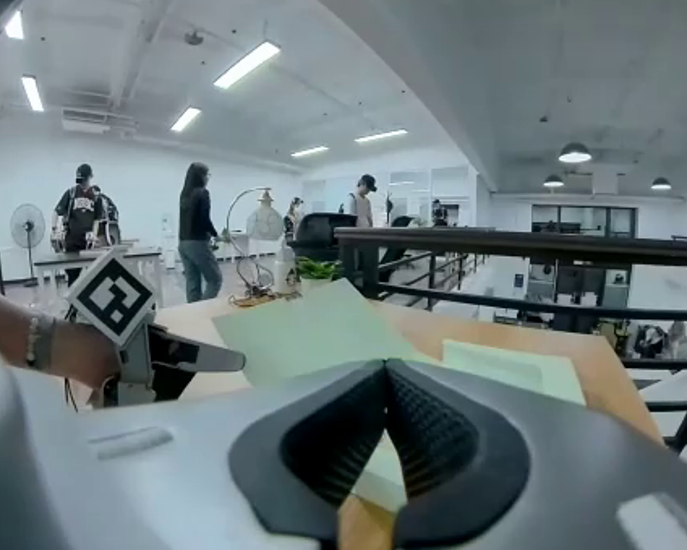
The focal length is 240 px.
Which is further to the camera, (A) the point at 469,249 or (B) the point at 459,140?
(B) the point at 459,140

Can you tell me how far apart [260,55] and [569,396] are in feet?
11.115

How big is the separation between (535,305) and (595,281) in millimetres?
8343

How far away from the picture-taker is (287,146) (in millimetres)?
6785

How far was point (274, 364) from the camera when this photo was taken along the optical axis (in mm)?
360

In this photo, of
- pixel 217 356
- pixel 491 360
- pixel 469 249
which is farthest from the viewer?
pixel 469 249

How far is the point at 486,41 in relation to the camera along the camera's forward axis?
1999mm

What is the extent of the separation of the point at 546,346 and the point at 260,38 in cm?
462.2

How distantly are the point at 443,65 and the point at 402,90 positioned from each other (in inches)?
116.67

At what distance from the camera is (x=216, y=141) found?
600.1 cm

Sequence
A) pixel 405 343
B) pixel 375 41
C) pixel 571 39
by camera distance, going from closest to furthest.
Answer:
pixel 405 343 → pixel 375 41 → pixel 571 39

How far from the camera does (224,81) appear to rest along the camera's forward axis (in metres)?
2.549

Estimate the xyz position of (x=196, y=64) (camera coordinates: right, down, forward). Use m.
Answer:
(-2.725, -3.479, 3.080)

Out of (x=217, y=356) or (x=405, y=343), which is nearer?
(x=217, y=356)

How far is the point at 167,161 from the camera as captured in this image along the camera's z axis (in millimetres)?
5167

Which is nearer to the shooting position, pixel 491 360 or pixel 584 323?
pixel 491 360

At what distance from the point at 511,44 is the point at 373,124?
152.03 inches

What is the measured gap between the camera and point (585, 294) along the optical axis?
5422 millimetres

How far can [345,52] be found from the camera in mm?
3011

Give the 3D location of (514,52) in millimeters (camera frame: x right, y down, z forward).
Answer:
(2304, -3071, 2037)

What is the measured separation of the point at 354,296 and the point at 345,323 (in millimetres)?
89

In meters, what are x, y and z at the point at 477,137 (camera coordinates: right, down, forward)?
(2.016, -2.092, 3.005)

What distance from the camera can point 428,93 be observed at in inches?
66.42
